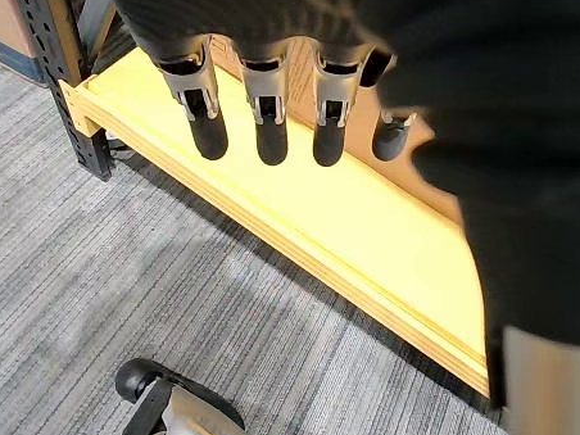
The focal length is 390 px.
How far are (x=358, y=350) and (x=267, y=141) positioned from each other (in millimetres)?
506

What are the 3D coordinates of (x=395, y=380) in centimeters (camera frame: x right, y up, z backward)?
(16.6, -25.6, -60.2)

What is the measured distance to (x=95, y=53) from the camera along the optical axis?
1.444ft

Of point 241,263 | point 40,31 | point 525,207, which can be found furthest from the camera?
point 241,263

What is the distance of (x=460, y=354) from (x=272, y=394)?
266 millimetres

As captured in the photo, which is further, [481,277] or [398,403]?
[398,403]

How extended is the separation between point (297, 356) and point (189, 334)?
0.526 ft

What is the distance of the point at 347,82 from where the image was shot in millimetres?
129

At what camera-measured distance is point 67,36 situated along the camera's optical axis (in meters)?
0.394

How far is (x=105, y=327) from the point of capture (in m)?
0.521

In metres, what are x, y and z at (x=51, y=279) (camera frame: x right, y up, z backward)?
(-0.320, -0.084, -0.527)

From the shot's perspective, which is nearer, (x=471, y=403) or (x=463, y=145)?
(x=463, y=145)

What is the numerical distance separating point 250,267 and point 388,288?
24.8 cm

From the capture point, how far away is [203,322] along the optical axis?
55.5cm

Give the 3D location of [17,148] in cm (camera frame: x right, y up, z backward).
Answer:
(-40.6, 10.3, -58.6)

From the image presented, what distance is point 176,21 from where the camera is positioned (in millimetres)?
78

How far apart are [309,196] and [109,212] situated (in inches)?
12.73

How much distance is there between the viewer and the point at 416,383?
0.609 m

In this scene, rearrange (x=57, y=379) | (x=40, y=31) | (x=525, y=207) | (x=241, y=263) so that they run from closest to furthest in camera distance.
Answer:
(x=525, y=207) < (x=40, y=31) < (x=57, y=379) < (x=241, y=263)

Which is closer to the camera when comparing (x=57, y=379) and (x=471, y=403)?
(x=57, y=379)

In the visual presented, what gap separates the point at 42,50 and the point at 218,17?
0.437 m

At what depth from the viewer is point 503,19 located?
0.048m

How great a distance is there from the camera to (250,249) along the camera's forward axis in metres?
0.612
